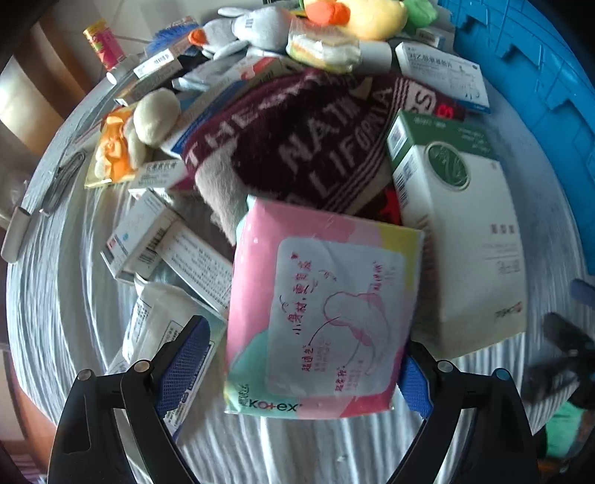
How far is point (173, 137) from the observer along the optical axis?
0.15 meters

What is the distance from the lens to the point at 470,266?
0.280ft

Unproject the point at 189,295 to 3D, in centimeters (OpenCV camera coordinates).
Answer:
(-5.8, 2.3, 11.7)

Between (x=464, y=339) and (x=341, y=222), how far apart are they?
81mm

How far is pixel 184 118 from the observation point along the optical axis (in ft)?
0.49

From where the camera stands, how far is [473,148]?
9.7 cm

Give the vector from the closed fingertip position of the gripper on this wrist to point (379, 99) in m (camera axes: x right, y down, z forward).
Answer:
(0.069, -0.159, 0.013)

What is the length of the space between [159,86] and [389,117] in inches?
10.18

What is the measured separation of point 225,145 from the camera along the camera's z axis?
11.0 cm

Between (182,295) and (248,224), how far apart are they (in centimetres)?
6.9

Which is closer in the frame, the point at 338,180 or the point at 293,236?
the point at 293,236

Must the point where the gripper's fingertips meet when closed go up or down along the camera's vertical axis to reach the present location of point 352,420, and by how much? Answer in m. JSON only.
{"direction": "down", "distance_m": 0.060}

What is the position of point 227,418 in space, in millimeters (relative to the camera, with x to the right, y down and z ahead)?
(-40, 99, 108)

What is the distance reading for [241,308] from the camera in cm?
7.7

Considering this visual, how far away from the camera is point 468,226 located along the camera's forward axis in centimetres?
8.9

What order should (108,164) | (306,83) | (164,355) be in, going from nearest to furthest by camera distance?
(164,355) < (306,83) < (108,164)

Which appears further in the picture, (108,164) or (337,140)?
(108,164)

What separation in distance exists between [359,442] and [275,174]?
158 millimetres

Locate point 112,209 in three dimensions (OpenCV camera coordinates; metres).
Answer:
(-0.168, -0.042, 0.161)

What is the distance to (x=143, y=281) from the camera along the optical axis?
11.7 cm

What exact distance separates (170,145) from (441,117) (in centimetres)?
21.4

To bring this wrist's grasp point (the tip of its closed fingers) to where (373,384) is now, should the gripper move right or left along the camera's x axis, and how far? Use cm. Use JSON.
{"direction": "right", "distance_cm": 3.2}

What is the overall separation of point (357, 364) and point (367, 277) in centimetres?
3.2

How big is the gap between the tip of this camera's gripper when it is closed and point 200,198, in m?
0.10

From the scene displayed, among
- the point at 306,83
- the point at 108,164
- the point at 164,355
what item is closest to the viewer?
the point at 164,355

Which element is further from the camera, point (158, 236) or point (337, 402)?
point (158, 236)

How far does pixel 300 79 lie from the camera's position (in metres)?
0.12
